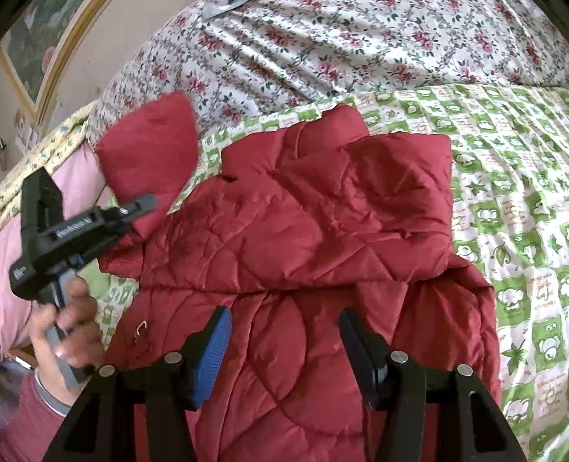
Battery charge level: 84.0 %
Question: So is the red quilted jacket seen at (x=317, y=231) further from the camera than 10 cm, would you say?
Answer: yes

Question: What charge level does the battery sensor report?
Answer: 84.0 %

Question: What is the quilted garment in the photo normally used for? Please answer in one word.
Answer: Wearing

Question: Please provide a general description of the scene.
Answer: A red quilted garment is spread out over green and white patterned fabric, with floral fabric behind it. Two dark gripper fingers reach in from the bottom edge, and a hand holding a black device is visible on the left. Part of a framed item appears in the upper left corner.

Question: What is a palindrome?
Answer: A palindrome is a word or phrase that reads the same forwards and backwards.

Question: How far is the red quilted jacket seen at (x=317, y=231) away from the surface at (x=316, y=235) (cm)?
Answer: 0.5 cm

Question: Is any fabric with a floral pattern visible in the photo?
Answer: Yes, fabric with a floral pattern is visible.

